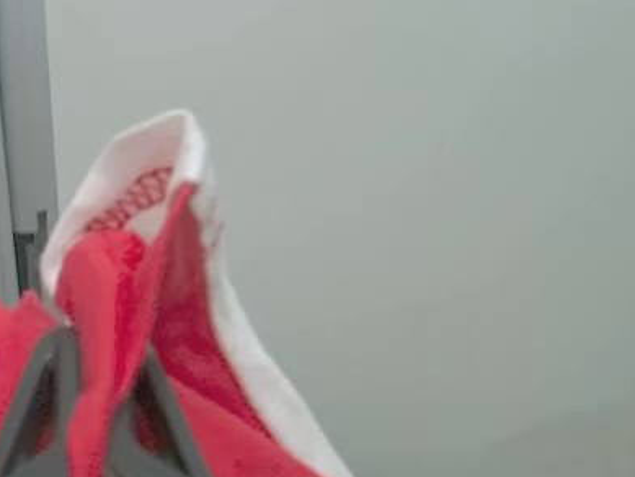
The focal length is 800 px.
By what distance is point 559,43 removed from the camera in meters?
0.853

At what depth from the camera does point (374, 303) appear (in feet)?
2.617

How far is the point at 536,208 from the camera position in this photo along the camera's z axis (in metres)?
0.885

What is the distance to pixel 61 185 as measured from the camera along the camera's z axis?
22.82 inches

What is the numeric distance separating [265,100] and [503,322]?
39.5 centimetres

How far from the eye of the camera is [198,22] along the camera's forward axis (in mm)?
620

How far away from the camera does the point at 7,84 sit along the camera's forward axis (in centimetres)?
53.7

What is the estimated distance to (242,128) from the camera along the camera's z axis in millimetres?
667

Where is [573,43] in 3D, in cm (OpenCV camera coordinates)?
(23.8, -18.6, 86.2)

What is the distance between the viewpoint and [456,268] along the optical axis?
85.2 centimetres

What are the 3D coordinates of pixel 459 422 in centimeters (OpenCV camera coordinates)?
(14.9, 20.2, 91.9)

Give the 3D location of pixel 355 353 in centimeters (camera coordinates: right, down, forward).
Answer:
(3.3, 11.2, 79.9)

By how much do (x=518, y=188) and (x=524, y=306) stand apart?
137 mm

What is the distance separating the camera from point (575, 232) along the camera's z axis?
92.8cm
